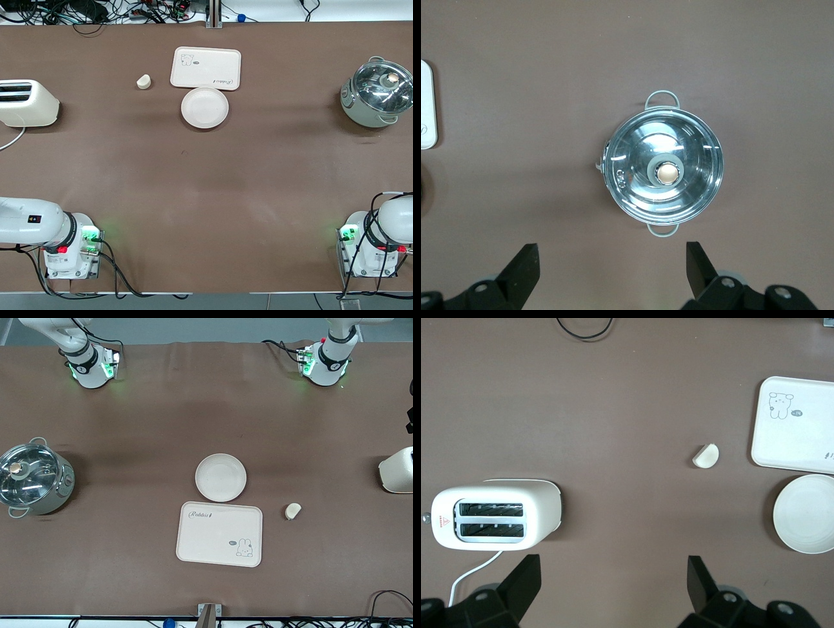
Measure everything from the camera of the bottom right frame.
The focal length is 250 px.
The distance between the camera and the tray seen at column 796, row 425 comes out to 61.9 cm.
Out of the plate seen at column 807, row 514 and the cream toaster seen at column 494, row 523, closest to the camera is the cream toaster.
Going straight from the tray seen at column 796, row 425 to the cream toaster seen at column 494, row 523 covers 74.3 cm.
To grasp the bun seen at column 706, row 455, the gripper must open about 6.4 cm.
